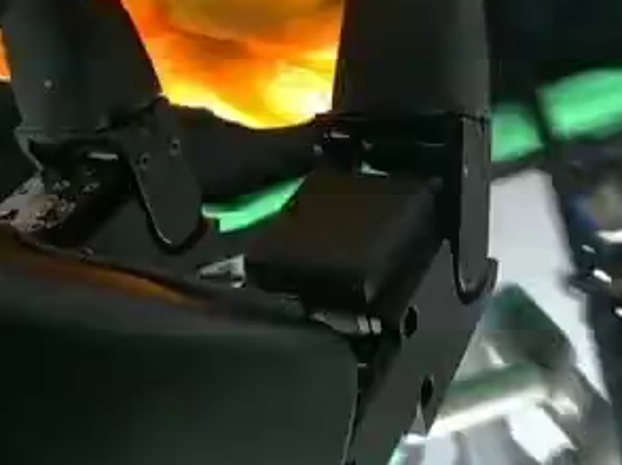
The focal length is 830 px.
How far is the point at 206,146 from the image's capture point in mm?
777

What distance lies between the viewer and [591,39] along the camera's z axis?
0.78 metres

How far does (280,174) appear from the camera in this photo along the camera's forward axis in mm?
792

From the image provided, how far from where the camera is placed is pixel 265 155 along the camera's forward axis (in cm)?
78.3

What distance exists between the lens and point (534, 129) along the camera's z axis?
80.5 cm

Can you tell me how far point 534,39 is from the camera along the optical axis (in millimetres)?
772
